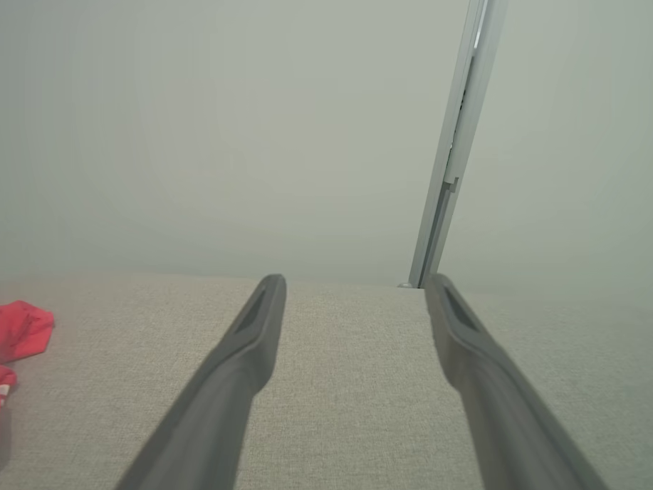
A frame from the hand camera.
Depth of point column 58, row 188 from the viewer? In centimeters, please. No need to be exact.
About 68 centimeters.
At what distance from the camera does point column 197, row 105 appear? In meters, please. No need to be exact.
It's roughly 0.65 meters from the lens.
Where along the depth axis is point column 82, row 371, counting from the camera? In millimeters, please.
294 millimeters from the camera.
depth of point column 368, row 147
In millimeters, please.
Close to 696 millimeters.
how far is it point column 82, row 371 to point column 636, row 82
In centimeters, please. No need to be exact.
approx 104 centimeters
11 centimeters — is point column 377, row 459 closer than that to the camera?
No.
